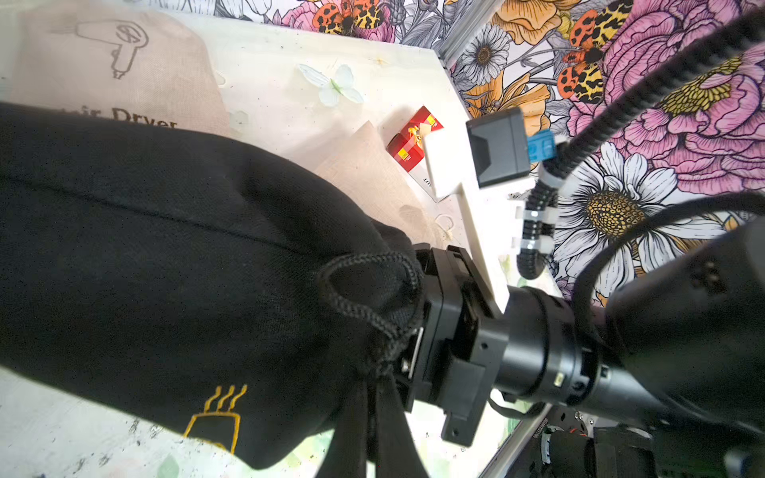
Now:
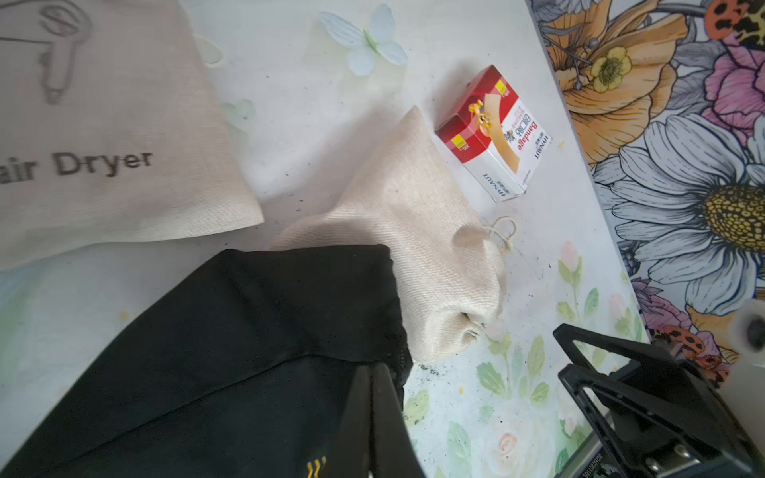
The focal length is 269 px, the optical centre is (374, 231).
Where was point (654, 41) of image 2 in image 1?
[532, 100]
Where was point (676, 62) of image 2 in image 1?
[548, 113]
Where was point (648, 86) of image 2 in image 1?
[535, 129]
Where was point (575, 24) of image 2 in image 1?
[483, 92]
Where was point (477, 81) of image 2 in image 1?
[413, 114]
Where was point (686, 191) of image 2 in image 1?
[574, 201]
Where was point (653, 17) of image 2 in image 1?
[528, 86]
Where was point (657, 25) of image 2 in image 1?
[532, 91]
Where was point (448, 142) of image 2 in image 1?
[396, 156]
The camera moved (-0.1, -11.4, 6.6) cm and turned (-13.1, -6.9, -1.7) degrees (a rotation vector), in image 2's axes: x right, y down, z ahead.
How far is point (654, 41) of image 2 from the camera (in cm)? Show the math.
Match in image 1: (532, 100)
Lens distortion: small, but non-square pixels can throw off triangulation
Depth: about 42.3 cm
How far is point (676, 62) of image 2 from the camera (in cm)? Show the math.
Match in image 1: (548, 113)
Lens distortion: small, but non-square pixels can throw off triangulation
Depth: about 41.1 cm
